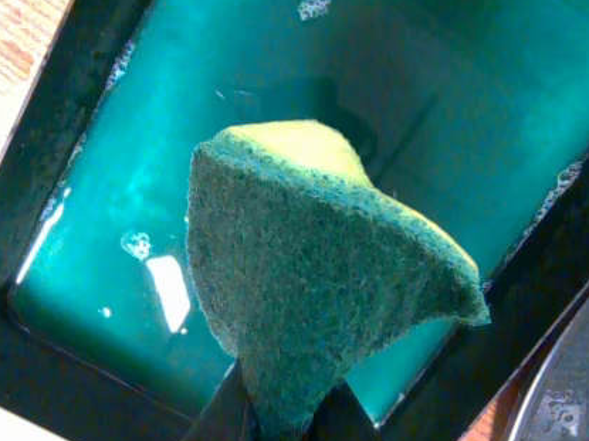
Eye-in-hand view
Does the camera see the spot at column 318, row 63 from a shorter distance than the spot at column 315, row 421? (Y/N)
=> N
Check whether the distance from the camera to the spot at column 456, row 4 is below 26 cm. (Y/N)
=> Y
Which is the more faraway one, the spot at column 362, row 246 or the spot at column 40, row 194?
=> spot at column 40, row 194
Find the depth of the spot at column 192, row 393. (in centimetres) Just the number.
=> 20.8
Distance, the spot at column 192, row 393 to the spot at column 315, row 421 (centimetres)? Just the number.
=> 15.2
